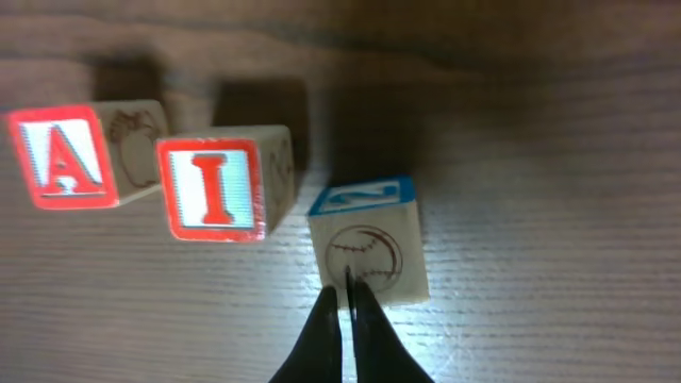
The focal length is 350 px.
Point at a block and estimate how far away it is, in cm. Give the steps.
Pixel: (83, 143)
Edge pixels: (85, 103), (96, 208)
Size in the image = √((96 − 85)² + (208 − 103)²) = 106 px
True size ≈ 3.0 cm
Depth = focal length × true size ÷ size in the image = 350 × 3.0 ÷ 106 = 9.9 cm
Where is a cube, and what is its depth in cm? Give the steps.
Pixel: (363, 217)
Edge pixels: (317, 253), (420, 237)
Size in the image = √((420 − 317)² + (253 − 237)²) = 104 px
True size ≈ 2.9 cm
Depth = focal length × true size ÷ size in the image = 350 × 2.9 ÷ 104 = 9.8 cm
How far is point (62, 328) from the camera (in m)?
0.16
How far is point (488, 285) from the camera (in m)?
0.12
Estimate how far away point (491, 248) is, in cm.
11.7
